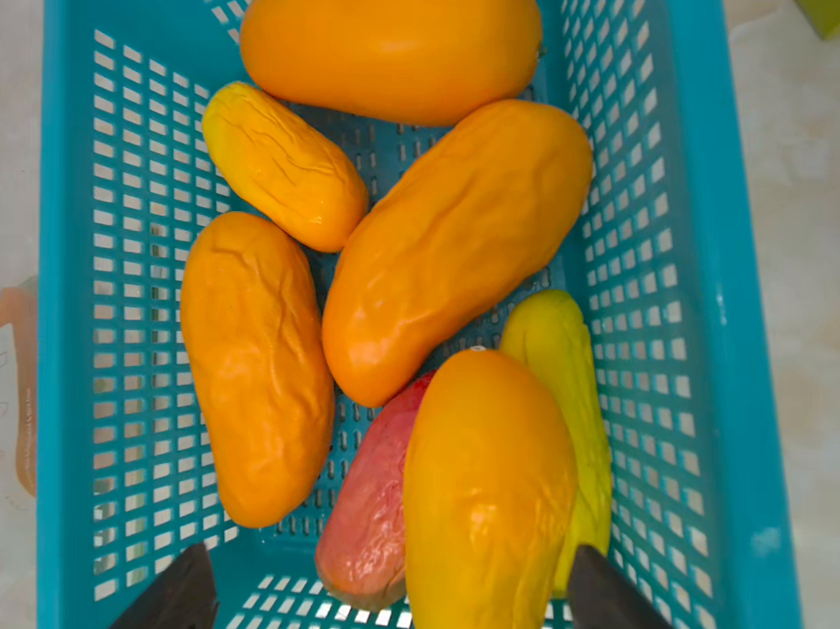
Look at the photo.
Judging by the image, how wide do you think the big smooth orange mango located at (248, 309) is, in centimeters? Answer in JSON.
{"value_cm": 6.4}
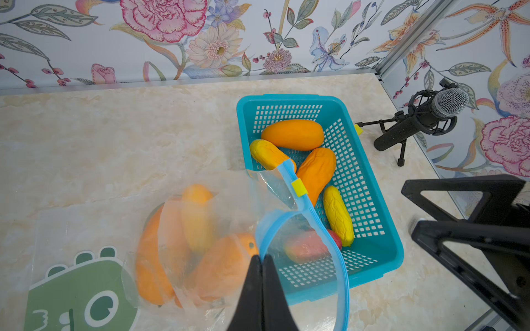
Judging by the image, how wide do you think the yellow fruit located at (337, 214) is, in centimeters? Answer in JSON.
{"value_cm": 4.4}
